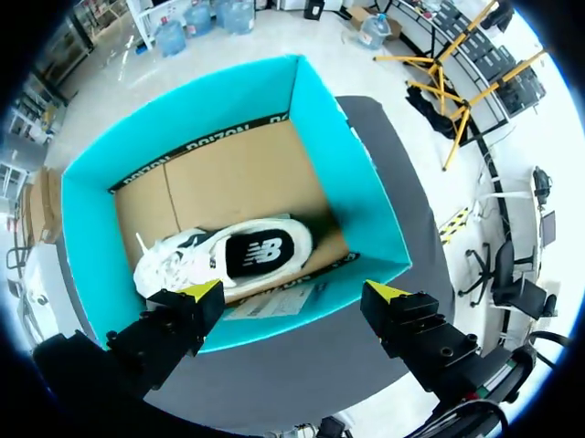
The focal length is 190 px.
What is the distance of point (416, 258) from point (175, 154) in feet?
1.676

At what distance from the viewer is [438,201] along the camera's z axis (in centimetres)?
127.0

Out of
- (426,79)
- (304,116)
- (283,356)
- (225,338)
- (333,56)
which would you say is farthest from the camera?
(426,79)

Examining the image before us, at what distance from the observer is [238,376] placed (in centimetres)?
27.0

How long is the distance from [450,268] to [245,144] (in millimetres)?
1766

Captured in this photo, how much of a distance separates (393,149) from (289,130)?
225 millimetres

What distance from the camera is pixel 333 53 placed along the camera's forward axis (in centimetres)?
134.4

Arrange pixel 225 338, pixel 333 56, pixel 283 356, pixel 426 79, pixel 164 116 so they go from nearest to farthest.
pixel 225 338 < pixel 164 116 < pixel 283 356 < pixel 333 56 < pixel 426 79

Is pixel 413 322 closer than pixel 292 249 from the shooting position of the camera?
Yes

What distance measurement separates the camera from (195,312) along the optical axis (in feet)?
0.242

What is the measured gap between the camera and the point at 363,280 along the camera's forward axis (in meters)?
0.185

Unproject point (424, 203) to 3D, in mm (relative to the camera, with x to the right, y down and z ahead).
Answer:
(288, -27, 358)

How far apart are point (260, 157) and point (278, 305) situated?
0.233 meters

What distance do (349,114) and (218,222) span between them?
13.04 inches

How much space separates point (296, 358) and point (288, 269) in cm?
22.5

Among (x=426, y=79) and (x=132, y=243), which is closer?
(x=132, y=243)

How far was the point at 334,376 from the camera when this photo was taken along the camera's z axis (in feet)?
0.958

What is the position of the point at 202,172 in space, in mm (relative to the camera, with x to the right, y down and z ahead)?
(-157, -73, 302)

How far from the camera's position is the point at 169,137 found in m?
0.236

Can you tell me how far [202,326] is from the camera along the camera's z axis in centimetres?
7.9

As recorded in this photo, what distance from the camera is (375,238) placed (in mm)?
220

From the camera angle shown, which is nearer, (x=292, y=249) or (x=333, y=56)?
(x=292, y=249)

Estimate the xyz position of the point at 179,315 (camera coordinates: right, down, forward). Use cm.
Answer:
(-4.8, 4.2, 6.2)
